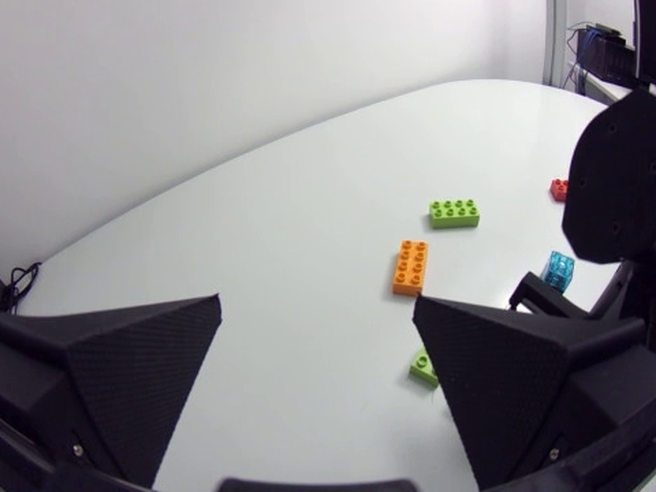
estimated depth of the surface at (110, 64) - 41.3 cm.
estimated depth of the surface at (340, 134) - 61.8 cm.
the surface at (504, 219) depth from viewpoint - 38.1 cm.
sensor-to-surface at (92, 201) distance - 54.4 cm.
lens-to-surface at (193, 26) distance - 45.5 cm.
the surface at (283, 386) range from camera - 29.5 cm.
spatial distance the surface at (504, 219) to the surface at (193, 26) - 64.8 cm.
